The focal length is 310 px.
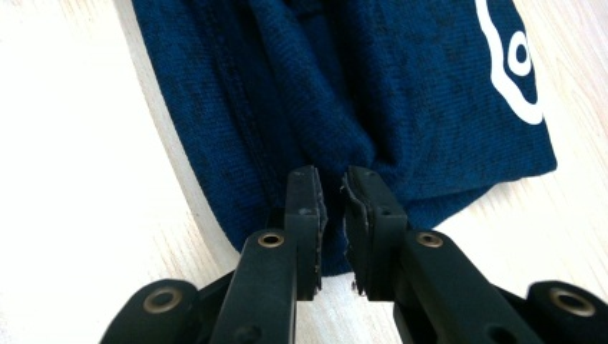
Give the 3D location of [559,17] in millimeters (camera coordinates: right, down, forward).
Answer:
(197, -118, 238)

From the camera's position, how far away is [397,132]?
11.3 cm

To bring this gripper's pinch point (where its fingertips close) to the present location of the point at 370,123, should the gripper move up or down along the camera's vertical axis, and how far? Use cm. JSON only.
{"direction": "up", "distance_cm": 2.7}

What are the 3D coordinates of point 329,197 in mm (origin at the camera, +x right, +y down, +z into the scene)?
(9, 9, 106)

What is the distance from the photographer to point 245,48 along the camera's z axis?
130mm

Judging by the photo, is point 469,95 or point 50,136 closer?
point 50,136

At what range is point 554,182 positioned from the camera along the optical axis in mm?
196

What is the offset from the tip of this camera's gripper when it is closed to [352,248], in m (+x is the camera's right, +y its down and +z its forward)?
(0.005, 0.015, -0.025)

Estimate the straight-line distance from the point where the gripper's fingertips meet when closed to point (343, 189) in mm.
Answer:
17

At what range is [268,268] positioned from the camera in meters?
0.06

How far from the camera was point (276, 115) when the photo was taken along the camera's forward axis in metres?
0.10

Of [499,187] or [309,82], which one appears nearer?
[309,82]

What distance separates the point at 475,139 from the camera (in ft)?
0.47

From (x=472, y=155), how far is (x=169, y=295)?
131 millimetres

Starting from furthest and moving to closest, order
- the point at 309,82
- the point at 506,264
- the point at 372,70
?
the point at 506,264, the point at 372,70, the point at 309,82

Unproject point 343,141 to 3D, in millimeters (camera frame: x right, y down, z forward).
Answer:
(12, -9, 97)

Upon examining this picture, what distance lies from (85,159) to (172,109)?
37mm

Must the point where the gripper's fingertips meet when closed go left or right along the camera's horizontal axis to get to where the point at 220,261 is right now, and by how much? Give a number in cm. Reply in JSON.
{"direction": "left", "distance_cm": 4.1}

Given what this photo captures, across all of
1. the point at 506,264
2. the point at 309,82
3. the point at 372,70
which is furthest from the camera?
the point at 506,264

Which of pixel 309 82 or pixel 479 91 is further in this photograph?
pixel 479 91

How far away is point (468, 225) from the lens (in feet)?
0.55

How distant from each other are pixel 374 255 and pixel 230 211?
0.05m

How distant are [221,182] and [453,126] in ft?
0.34

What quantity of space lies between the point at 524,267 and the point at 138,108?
21.1 cm

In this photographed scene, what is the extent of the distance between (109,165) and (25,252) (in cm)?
3.8

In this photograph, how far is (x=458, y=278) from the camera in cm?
5.8

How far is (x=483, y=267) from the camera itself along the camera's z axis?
164 mm
